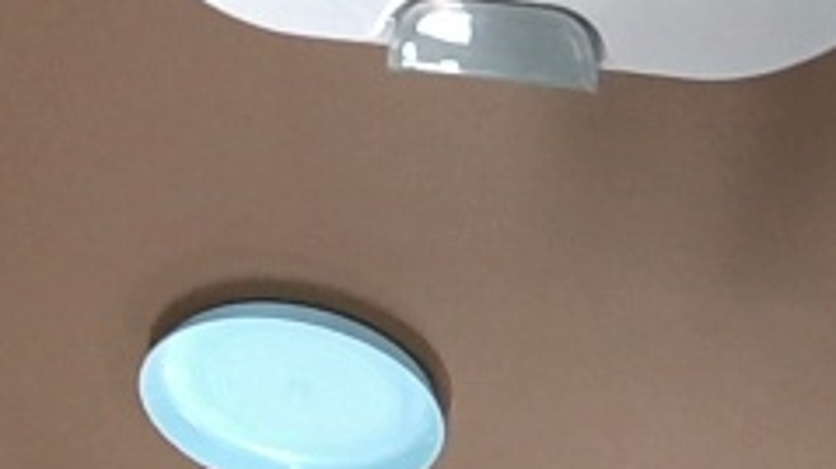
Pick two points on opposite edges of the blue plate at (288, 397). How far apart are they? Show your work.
Real size ≈ 18.2 cm
Opposite edges: (145, 370), (444, 430)
Size in the image = √((444 − 145)² + (430 − 370)²) = 305 px
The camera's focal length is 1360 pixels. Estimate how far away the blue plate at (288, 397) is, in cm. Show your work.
Distance from the camera = focal length × real size ÷ size in the image = 1360 × 18.2 ÷ 305 = 81.2 cm
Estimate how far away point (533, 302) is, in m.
0.74
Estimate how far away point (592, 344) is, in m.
0.76
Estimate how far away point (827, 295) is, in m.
0.70
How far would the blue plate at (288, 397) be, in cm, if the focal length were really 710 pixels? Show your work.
Distance from the camera = focal length × real size ÷ size in the image = 710 × 18.2 ÷ 305 = 42.4 cm
